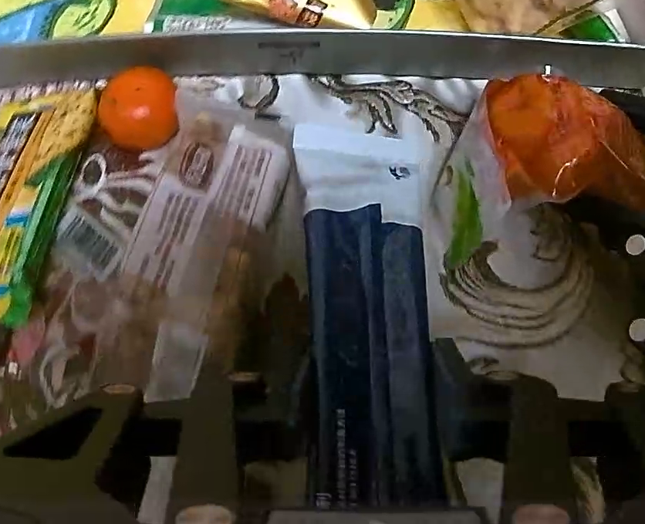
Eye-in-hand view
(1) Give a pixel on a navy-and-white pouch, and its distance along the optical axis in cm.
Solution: (366, 266), 15.9 centimeters
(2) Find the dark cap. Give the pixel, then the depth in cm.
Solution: I don't see the dark cap anywhere in the frame.
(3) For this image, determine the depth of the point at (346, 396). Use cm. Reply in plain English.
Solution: Around 14.0 centimeters.
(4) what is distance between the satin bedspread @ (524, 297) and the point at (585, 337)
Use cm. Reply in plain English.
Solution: My estimate is 2.6 centimeters.
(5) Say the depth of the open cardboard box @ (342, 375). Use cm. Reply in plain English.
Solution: I can't tell, because I don't see any open cardboard box.
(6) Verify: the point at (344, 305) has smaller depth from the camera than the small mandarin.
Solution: yep
